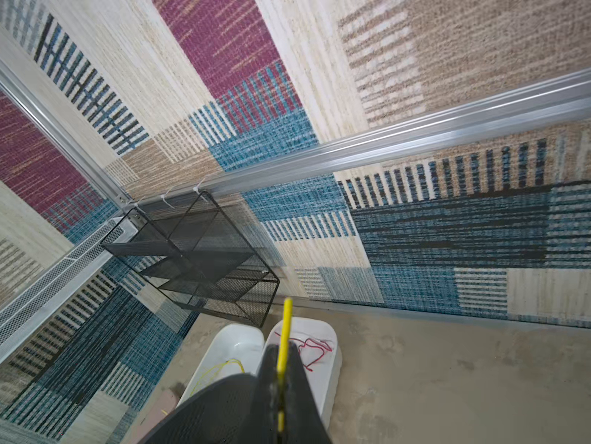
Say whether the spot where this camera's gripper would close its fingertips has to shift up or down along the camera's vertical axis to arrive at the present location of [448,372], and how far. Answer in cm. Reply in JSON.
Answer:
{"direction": "down", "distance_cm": 18.6}

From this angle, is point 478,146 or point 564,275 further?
point 564,275

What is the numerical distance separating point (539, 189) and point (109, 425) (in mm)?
1035

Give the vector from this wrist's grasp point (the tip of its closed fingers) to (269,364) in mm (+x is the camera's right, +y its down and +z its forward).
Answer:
(-2, -6, -14)

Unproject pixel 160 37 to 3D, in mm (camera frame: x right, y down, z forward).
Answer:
(-193, -247, 343)

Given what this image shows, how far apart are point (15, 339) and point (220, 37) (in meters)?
0.662

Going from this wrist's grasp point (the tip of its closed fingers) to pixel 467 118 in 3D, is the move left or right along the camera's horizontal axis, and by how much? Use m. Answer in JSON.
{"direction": "right", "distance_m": 0.168}

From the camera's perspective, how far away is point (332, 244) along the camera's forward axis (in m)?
0.531

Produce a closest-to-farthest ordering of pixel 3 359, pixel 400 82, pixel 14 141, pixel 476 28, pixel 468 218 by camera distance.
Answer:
pixel 476 28 < pixel 400 82 < pixel 468 218 < pixel 3 359 < pixel 14 141

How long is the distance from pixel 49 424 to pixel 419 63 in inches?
38.62

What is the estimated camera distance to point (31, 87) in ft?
1.741

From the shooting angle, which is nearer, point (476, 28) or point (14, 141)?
point (476, 28)

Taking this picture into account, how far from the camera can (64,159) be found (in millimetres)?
618

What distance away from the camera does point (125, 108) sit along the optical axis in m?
0.464

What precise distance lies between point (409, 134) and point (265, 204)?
0.317m

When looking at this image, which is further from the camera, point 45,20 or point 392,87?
point 45,20

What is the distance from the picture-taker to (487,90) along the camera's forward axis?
0.273m

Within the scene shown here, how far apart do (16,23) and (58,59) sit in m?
0.079

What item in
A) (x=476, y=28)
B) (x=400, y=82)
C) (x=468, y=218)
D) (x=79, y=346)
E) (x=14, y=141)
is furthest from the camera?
(x=79, y=346)

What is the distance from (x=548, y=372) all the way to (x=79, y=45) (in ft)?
2.894

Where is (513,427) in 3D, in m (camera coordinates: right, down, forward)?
(0.299, 0.264, 0.364)

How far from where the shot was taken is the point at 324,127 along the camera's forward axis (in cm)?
36.2

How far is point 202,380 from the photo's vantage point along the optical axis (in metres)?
0.581

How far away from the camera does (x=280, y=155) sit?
0.422 m

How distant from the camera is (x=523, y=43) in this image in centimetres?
24.0

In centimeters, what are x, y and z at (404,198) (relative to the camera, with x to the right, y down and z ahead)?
(16.9, -3.4, 40.0)

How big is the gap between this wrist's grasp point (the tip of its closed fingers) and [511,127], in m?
0.277
